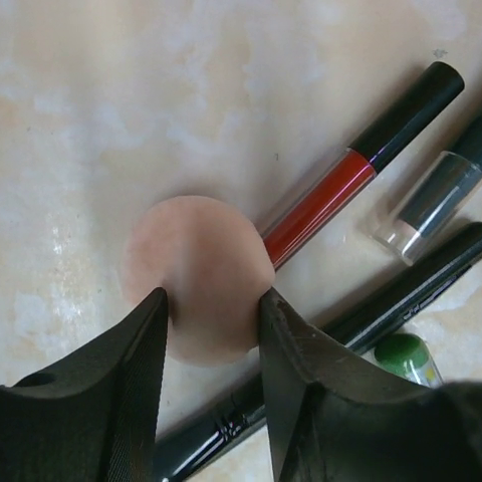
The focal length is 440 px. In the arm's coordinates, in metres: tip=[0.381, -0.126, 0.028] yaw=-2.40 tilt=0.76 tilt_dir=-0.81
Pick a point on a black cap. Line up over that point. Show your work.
Black cap: at (435, 89)
Where the gripper would land: (213, 297)
Offset right in the picture ≈ 0.070 m
Offset up in the picture ≈ 0.069 m
Picture right, in the arm's axes = (cos(yaw), sin(yaw)) = (cos(-2.40), sin(-2.40)) = (-0.737, -0.675)
Picture up, in the arm's axes = (-sin(yaw), cos(yaw)) = (0.675, -0.737)
Move = offset right * picture right + offset up * picture up = 0.070 * (-0.737, -0.675) + 0.069 * (0.675, -0.737) = (-0.005, -0.098) m
New position = tip + move = (0.381, -0.126) + (-0.005, -0.098) = (0.376, -0.224) m
Length of the move = sqrt((-0.005)^2 + (-0.098)^2) = 0.098 m
Lined up before the move (within 0.02 m)? 0.098 >= 0.02, so no
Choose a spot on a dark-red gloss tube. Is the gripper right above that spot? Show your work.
Dark-red gloss tube: at (399, 125)
Where the gripper would land: (213, 297)
Offset right in the picture ≈ 0.060 m
Offset up in the picture ≈ 0.058 m
Picture right, in the arm's axes = (cos(yaw), sin(yaw)) = (cos(-2.40), sin(-2.40)) = (-0.737, -0.675)
Picture up, in the arm's axes = (-sin(yaw), cos(yaw)) = (0.675, -0.737)
Move = offset right * picture right + offset up * picture up = 0.060 * (-0.737, -0.675) + 0.058 * (0.675, -0.737) = (-0.005, -0.083) m
New position = tip + move = (0.381, -0.126) + (-0.005, -0.083) = (0.376, -0.209) m
Length of the move = sqrt((-0.005)^2 + (-0.083)^2) = 0.083 m
Lined up (within 0.02 m)? 0.083 >= 0.02, so no
